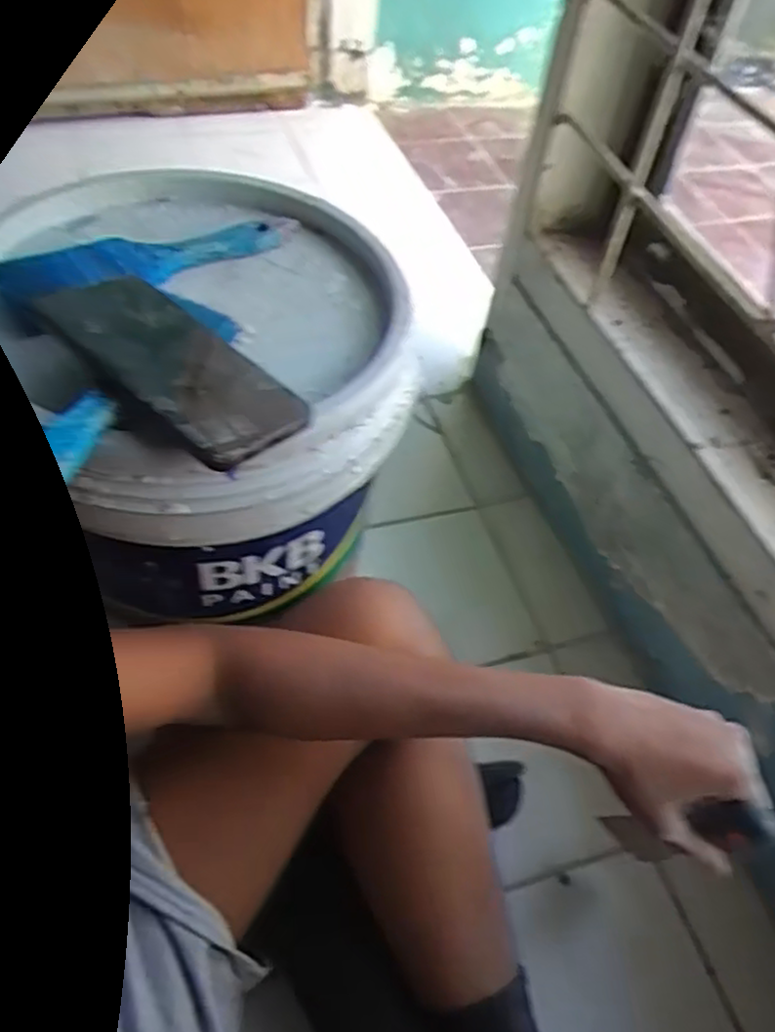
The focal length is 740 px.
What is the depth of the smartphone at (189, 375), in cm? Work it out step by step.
Edges: (63, 288), (270, 447)
Actual span parallel to the image plane ≈ 14.7 cm
Span in pixels = √((270 − 63)² + (447 − 288)²) = 261 px
Depth = focal length × actual span ÷ span in pixels = 740 × 14.7 ÷ 261 = 41.7 cm
